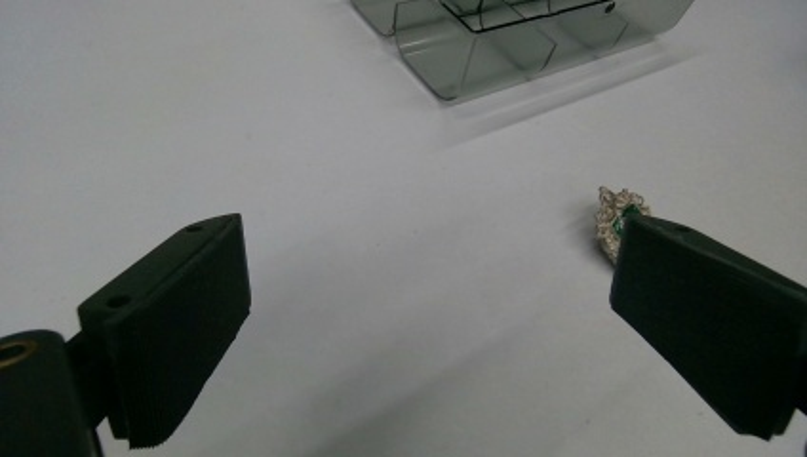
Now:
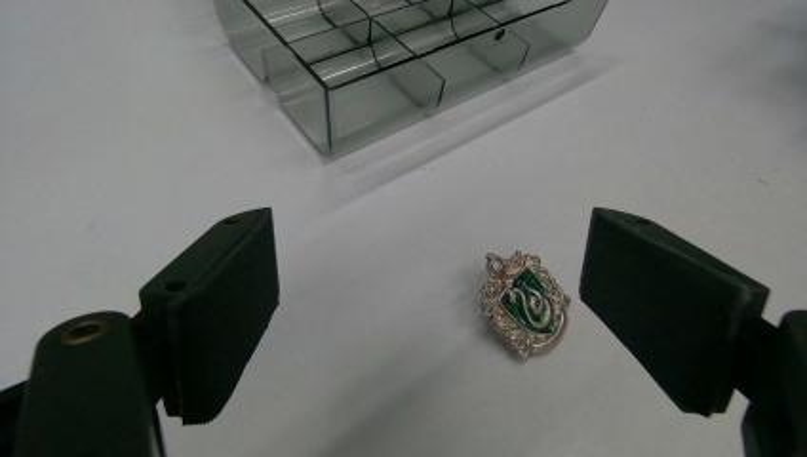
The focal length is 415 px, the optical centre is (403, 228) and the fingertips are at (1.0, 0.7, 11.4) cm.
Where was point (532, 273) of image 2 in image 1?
[637, 209]
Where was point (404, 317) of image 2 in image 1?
[522, 234]
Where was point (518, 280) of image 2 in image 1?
[626, 211]
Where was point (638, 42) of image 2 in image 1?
[714, 38]
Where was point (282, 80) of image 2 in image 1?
[410, 33]
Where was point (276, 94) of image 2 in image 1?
[399, 46]
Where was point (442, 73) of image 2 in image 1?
[554, 38]
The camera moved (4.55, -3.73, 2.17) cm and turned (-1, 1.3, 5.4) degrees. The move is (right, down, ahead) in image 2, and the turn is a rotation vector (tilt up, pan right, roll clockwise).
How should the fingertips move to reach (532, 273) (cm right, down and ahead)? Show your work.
Match in image 1: (637, 209)
Lens distortion: small
With the camera's turn undone = (637, 209) rotated by (1, -1.3, -5.4) degrees = (622, 181)
Disparity in y = 181 − 273 = -92 px
Pixels from centre = 181 − 228 = -47 px
Depth = (focal length × move down − pixels from centre × move ahead) / disparity = (415 × (-3.73) − (-47) × 2.17) / (-92) = (-1547.95 − (-101.99)) / (-92) = -1445.96 / (-92) = 15.7 cm
Right of the camera = (x − centre x) × depth / focal length = (532 − 403) × 15.7 / 415 = 4.9 cm
Down from the camera = (y − centre y) × depth / focal length = (273 − 228) × 15.7 / 415 = 1.7 cm
Offset = (right, down, depth) − fingertips = (4.9, 1.7, 15.7) − (1.0, 0.7, 11.4) = (3.9, 1.0, 4.3) cm
Would closing now pinch that exact spot? no
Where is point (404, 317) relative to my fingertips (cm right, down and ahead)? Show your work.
Match in image 1: (522, 234)
Lens distortion: small
With the camera's turn undone = (522, 234) rotated by (1, -1.3, -5.4) degrees = (512, 216)
Disparity in x = 512 − 404 = 108 px
Pixels from centre = 512 − 403 = 109 px
Depth = (focal length × move right − pixels from centre × move ahead) / disparity = (415 × 4.55 − 109 × 2.17) / 108 = (1888.25 − 236.53) / 108 = 1651.72 / 108 = 15.3 cm
Right of the camera = (x − centre x) × depth / focal length = (404 − 403) × 15.3 / 415 = 0.0 cm
Down from the camera = (y − centre y) × depth / focal length = (317 − 228) × 15.3 / 415 = 3.3 cm
Offset = (right, down, depth) − fingertips = (0.0, 3.3, 15.3) − (1.0, 0.7, 11.4) = (-1.0, 2.6, 3.9) cm
Would closing now pinch that exact spot? no
